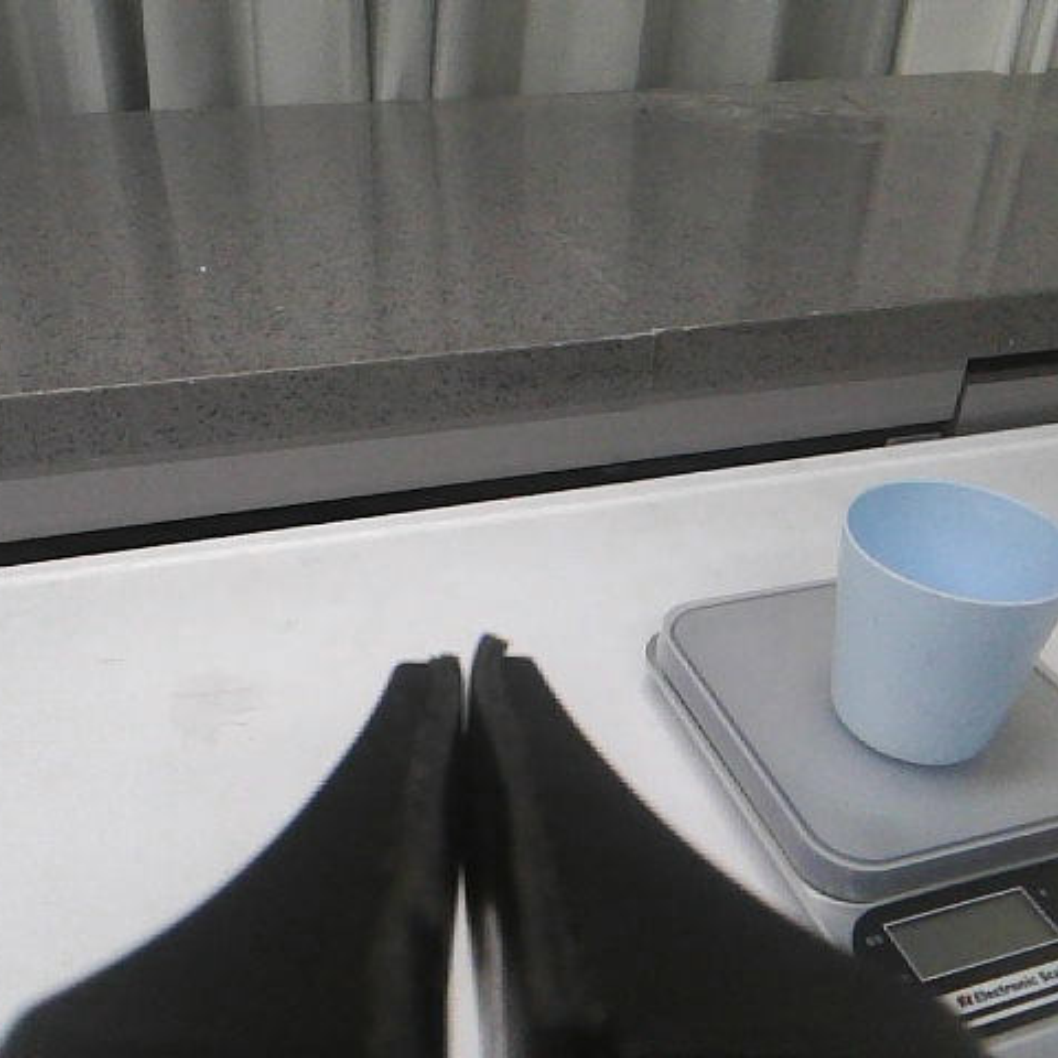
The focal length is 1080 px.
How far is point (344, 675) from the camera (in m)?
0.485
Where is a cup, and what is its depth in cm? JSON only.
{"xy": [924, 596], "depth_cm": 34.8}
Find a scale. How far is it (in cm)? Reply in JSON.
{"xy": [997, 876], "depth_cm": 37.0}
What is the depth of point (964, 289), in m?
0.638
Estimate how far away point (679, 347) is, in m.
0.590
